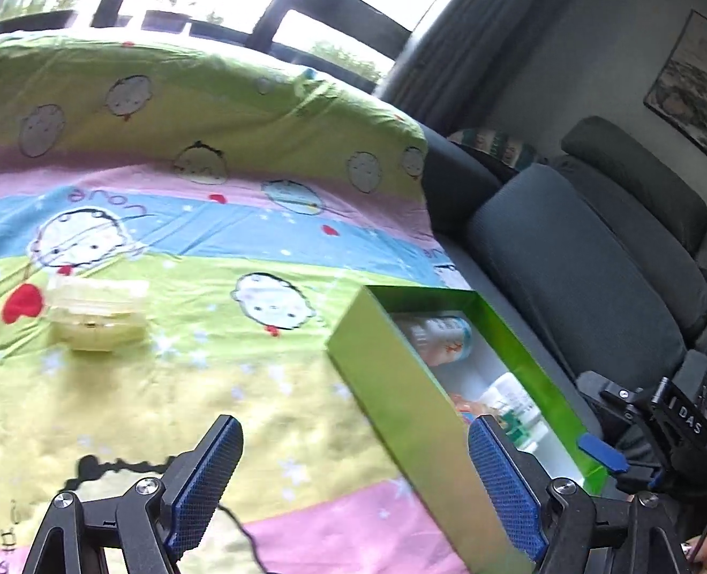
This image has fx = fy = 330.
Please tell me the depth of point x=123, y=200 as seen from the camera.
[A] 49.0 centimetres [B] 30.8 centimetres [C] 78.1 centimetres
[B] 30.8 centimetres
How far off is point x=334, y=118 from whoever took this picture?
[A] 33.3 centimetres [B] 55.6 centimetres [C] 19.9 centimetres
[B] 55.6 centimetres
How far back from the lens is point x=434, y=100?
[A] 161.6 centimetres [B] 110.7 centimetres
[B] 110.7 centimetres
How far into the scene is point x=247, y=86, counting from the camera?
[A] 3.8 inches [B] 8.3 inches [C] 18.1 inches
[C] 18.1 inches
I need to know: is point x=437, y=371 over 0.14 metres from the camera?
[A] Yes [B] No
[A] Yes
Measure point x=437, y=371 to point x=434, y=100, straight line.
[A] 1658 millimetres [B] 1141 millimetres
[B] 1141 millimetres
